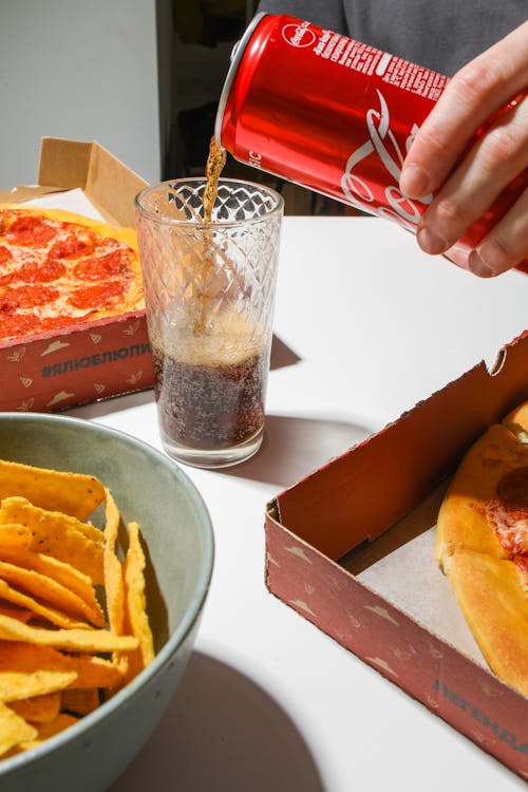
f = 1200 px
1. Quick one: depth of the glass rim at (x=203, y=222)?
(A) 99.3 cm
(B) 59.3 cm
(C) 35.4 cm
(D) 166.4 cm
B
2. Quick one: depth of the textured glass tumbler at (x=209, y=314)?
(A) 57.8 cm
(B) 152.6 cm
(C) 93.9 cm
A
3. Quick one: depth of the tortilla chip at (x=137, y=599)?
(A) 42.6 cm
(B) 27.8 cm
A
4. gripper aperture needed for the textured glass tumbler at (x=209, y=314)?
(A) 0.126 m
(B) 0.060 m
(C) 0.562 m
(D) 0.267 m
B
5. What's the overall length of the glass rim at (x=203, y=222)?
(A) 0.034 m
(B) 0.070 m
B
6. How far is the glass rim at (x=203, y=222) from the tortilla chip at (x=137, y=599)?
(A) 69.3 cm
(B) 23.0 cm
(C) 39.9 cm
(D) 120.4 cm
B
